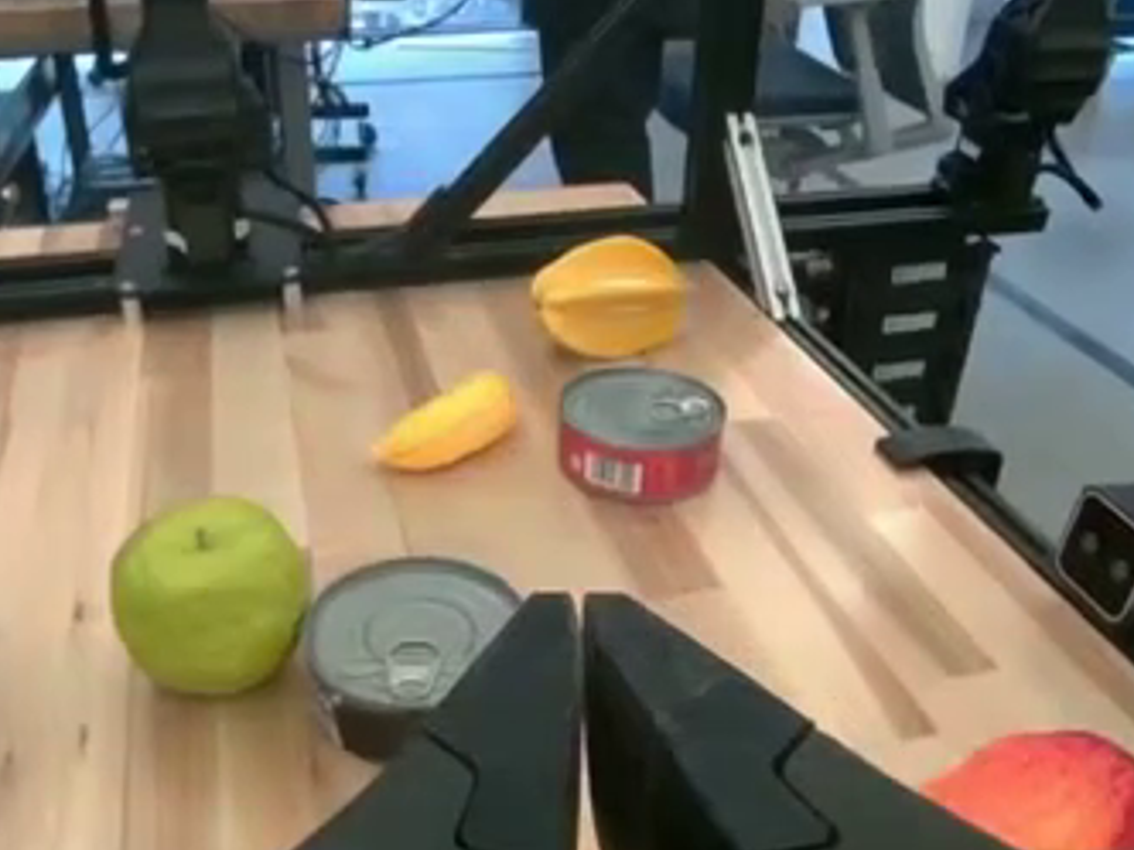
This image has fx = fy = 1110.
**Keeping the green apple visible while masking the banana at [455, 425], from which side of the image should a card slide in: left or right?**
right

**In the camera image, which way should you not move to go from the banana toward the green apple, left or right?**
right

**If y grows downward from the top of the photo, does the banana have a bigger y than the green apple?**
no

